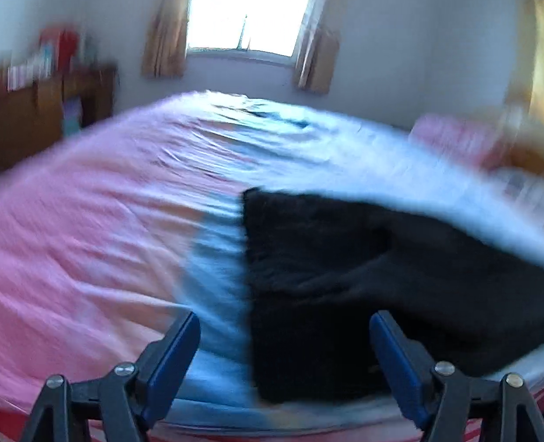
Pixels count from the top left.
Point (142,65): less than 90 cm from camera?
Nope.
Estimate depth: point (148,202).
24 cm.
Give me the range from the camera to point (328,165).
51 cm.
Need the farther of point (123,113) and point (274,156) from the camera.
Point (123,113).
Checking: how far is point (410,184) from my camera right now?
55 cm.
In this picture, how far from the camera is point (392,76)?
211 cm.
